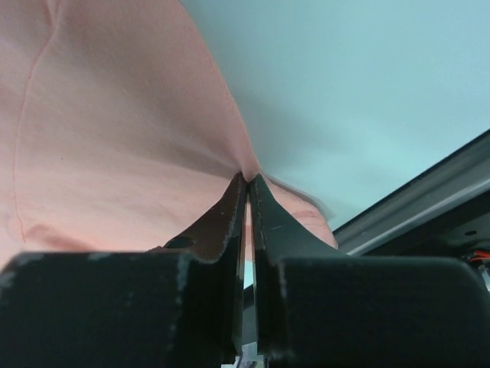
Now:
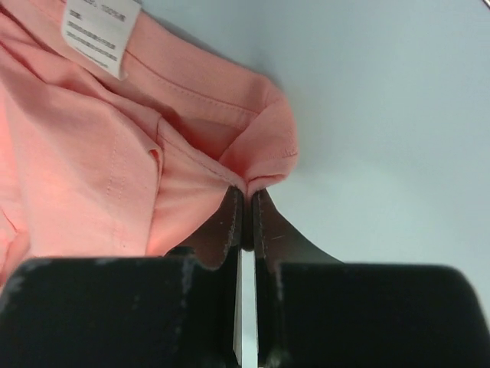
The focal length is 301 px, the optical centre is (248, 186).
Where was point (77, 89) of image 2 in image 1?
out of view
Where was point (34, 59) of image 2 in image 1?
out of view
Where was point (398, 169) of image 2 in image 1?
out of view
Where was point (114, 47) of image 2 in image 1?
out of view
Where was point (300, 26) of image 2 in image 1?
out of view
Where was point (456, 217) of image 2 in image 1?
out of view
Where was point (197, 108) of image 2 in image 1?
out of view
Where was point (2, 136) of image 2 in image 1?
out of view
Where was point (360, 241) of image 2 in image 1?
out of view
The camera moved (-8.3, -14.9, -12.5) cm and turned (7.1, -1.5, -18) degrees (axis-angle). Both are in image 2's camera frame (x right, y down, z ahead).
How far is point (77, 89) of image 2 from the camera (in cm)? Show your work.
Match in image 1: out of view, so can't triangulate
Depth ≈ 16.0 cm
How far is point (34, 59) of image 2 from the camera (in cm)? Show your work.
Match in image 1: out of view, so can't triangulate
Depth ≈ 15.7 cm
